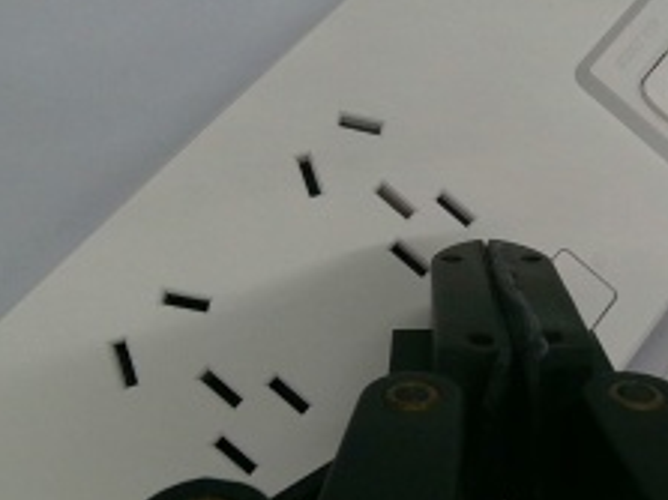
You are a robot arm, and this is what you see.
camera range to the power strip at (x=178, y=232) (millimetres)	117
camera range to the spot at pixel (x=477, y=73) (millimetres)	124
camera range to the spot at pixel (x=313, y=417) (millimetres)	108
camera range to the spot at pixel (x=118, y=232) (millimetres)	117
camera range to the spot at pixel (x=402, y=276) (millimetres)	114
